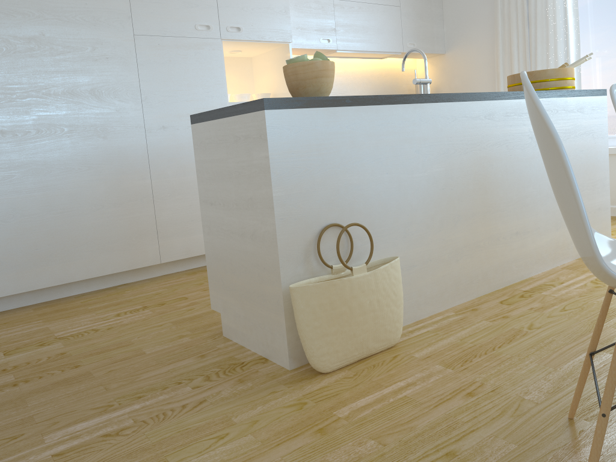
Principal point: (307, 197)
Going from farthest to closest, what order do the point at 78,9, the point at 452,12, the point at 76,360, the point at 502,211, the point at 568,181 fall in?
1. the point at 452,12
2. the point at 78,9
3. the point at 502,211
4. the point at 76,360
5. the point at 568,181

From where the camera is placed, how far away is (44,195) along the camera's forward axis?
3033 millimetres

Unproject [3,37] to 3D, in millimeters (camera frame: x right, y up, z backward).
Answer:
(-1651, 868, -2891)

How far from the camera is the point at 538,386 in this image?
63.1 inches

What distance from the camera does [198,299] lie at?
2878 mm

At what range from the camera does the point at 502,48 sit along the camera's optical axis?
4.75 meters

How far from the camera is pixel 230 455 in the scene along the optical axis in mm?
1387

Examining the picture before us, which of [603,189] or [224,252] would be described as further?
[603,189]

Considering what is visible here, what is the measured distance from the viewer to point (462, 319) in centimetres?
223

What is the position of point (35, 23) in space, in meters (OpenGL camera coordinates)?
(-1.52, 0.97, -2.98)

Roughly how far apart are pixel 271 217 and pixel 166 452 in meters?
0.78

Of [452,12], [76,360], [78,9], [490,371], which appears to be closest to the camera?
[490,371]

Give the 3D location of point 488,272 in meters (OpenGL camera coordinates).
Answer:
(0.86, -0.36, -2.54)

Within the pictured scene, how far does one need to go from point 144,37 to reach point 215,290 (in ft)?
6.11

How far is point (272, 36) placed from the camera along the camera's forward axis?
3.89 meters

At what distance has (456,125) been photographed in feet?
7.77

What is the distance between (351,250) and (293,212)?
11.5 inches

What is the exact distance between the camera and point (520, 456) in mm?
1274

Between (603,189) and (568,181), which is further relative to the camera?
(603,189)

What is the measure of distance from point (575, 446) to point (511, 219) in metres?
1.48

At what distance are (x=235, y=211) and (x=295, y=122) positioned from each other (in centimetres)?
44

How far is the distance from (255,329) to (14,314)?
65.5 inches

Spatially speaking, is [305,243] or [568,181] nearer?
[568,181]
